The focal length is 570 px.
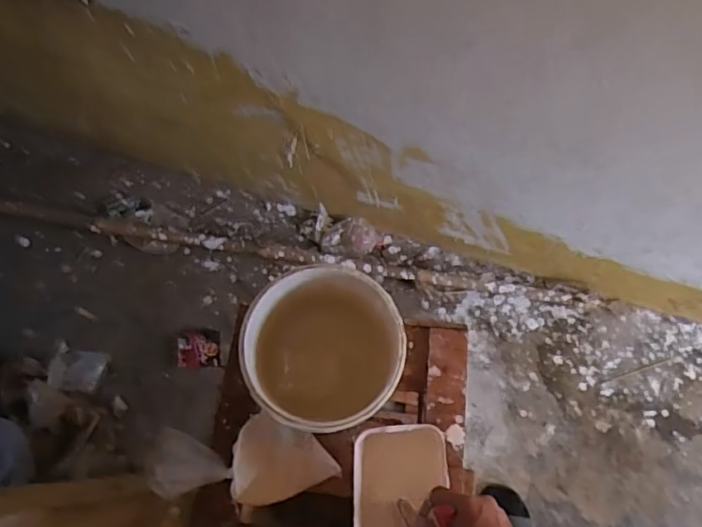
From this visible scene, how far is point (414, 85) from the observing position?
2.820ft

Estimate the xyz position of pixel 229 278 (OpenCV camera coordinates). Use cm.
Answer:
(-30.4, 3.6, 144.9)

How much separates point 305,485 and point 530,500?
724 mm

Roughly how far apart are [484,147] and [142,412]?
3.224 feet

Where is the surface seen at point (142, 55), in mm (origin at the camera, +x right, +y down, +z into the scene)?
(-379, -379, 1056)

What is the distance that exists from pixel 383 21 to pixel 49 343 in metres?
1.116

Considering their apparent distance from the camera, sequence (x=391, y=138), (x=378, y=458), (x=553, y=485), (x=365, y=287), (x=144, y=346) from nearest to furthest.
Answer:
(x=365, y=287) < (x=378, y=458) < (x=391, y=138) < (x=553, y=485) < (x=144, y=346)

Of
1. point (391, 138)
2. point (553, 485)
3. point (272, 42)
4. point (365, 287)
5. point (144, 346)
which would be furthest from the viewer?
point (144, 346)

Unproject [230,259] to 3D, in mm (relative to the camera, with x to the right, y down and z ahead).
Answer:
(-302, -9, 1449)

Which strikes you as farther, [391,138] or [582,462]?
[582,462]

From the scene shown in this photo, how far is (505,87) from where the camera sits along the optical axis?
795mm

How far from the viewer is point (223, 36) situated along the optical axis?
898mm

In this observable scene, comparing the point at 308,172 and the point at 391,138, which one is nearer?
the point at 391,138

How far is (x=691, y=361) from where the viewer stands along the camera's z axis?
4.286 ft

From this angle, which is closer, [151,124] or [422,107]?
[422,107]

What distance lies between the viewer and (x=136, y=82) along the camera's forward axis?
1187 millimetres

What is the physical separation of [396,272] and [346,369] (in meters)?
0.609

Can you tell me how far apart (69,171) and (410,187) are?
86.9cm

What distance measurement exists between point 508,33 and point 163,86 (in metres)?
0.732

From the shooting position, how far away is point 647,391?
1300 mm

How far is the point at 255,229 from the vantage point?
1.447 metres

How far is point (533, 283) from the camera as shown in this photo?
1391 mm

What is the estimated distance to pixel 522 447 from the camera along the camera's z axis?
1.288 metres
